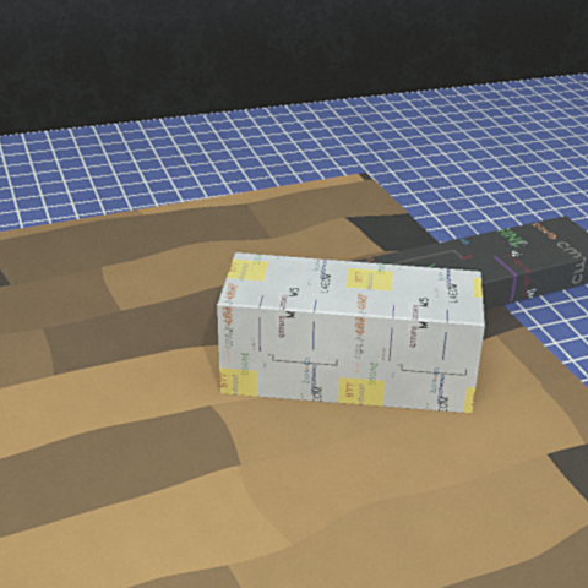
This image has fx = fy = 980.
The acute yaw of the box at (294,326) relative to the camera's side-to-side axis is 7°.
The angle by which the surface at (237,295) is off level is 0°.
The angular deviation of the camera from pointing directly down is 57°.
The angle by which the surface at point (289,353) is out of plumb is 0°.
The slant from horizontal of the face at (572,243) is 0°.
